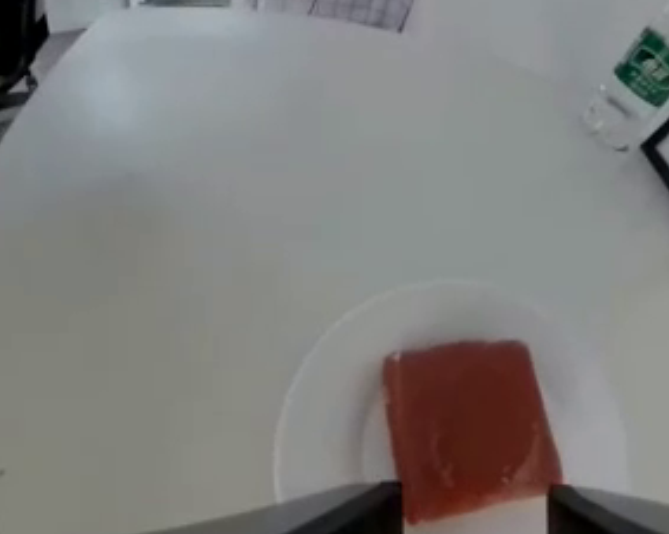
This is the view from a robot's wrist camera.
| the plate at column 322, row 405 range from camera | 12.9 centimeters |
| the bottle at column 667, row 53 or the spot at pixel column 615, row 391 nearer camera | the spot at pixel column 615, row 391 |
| true distance the spot at pixel column 414, row 457 to the bottle at column 667, row 53 | 37.0 centimeters |
| the plate at column 322, row 405 → the spot at pixel column 273, row 249 length | 7.7 centimeters |
| measured distance the spot at pixel column 542, row 362 to the spot at pixel column 377, row 339 | 8.1 centimeters |
